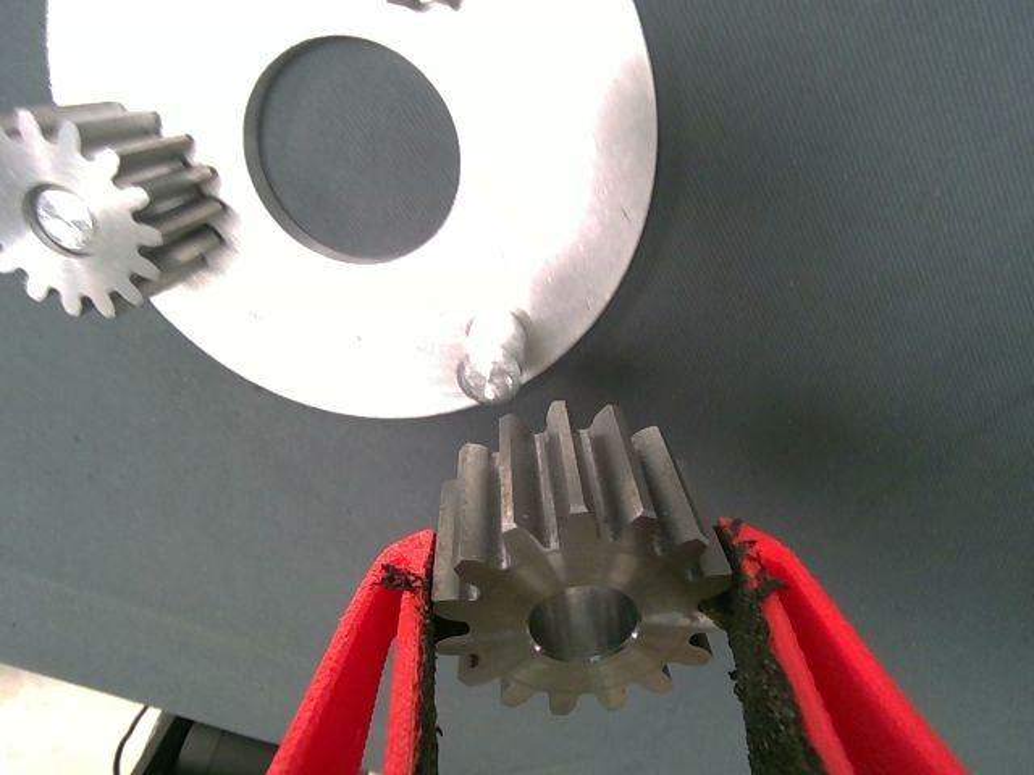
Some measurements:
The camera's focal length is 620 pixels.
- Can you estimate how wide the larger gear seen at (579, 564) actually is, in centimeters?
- ~4.0 centimeters.
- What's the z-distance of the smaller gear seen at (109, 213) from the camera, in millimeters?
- ~121 millimeters.
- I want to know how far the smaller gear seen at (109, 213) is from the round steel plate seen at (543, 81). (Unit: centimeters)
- ~9.2 centimeters.
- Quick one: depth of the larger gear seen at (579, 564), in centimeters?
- ~8.1 centimeters.
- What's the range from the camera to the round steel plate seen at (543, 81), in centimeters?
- ~13.1 centimeters.
